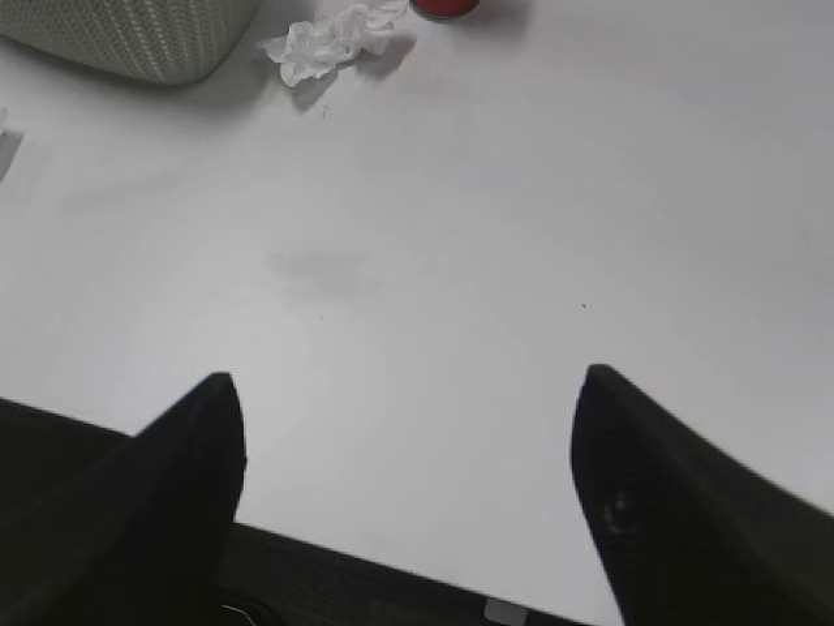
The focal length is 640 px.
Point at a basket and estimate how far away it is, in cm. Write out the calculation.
Position in the image: (143, 33)
Edge pixels: (17, 43), (236, 43)
Size in the image = 236 - 17 = 219 px
True size ≈ 12.9 cm
Depth = focal length × true size / size in the image = 640 × 12.9 / 219 = 37.7 cm
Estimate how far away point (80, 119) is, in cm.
39.1
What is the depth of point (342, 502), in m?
0.301
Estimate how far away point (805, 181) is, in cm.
40.3
